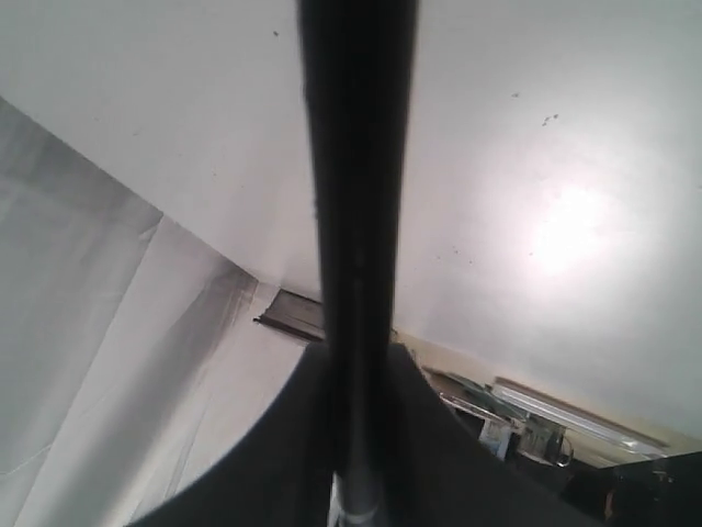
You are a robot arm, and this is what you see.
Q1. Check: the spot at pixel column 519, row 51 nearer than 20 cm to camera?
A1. yes

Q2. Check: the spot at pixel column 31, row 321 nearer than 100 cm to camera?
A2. yes

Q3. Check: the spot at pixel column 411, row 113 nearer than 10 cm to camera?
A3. no

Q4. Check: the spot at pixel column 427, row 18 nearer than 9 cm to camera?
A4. no

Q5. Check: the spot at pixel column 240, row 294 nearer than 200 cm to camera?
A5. yes

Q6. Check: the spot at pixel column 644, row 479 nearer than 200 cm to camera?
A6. yes

